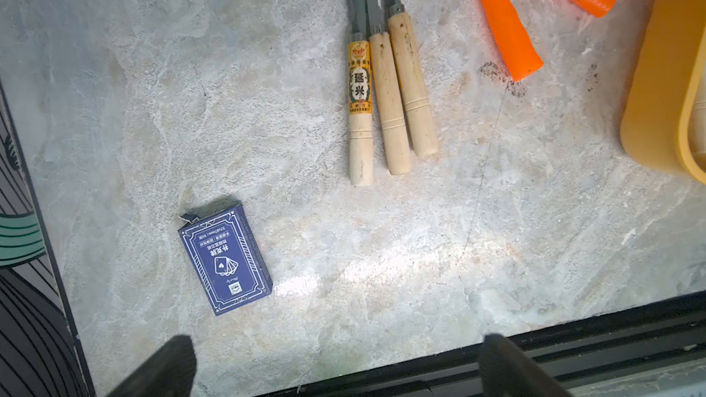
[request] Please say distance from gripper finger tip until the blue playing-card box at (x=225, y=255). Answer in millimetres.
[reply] 225 millimetres.
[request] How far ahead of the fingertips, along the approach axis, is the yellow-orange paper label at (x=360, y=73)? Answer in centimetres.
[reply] 22.8 centimetres.
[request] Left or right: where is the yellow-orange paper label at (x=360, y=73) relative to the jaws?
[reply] Right.
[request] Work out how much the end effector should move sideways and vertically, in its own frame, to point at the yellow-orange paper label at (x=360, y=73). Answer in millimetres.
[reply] Right: 23 millimetres / up: 43 millimetres.
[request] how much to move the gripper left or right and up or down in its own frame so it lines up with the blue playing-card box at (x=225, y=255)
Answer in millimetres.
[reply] Left: 108 millimetres / down: 107 millimetres.
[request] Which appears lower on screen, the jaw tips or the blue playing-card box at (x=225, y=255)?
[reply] The jaw tips.
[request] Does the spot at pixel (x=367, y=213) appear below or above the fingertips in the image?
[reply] Above.
